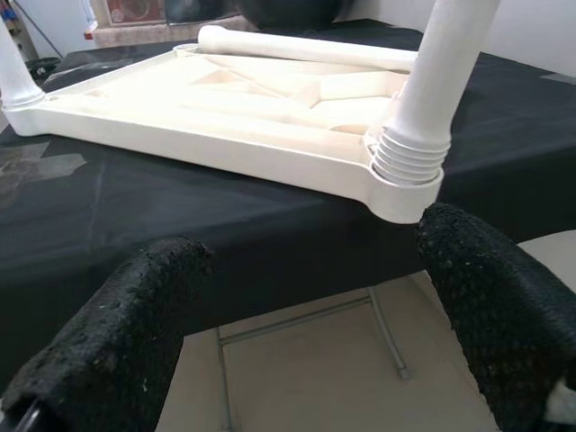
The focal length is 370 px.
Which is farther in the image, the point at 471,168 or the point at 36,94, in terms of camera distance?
the point at 36,94

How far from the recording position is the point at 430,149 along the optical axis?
263 mm

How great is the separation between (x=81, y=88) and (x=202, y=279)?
1.802 ft

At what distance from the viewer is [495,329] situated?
2.69 inches

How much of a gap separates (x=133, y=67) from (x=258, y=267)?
1.538 ft

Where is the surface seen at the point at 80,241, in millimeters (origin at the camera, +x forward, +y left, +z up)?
(295, 168, -21)

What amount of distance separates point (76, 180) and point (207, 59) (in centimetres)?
36.7

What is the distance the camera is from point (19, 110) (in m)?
0.469

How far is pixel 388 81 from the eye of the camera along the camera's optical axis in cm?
51.1

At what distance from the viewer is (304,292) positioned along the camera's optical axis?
0.344 metres

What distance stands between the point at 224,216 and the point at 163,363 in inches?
9.57

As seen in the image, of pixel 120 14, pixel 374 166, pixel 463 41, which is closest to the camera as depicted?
pixel 463 41

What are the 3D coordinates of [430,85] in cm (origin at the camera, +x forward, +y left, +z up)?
(23.8, -9.0, 8.4)

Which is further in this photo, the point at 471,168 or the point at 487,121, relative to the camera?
the point at 487,121

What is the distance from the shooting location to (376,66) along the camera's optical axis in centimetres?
51.9

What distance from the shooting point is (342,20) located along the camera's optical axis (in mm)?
1159

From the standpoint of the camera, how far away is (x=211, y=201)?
0.334 meters

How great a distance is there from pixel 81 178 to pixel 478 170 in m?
0.395

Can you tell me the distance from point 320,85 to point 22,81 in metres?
0.383

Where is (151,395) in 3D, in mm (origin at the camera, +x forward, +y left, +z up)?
(69, 26, -34)

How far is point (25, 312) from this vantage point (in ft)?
0.927

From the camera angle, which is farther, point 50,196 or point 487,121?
point 487,121

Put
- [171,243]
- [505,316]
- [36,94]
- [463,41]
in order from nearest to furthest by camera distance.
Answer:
[505,316] < [171,243] < [463,41] < [36,94]
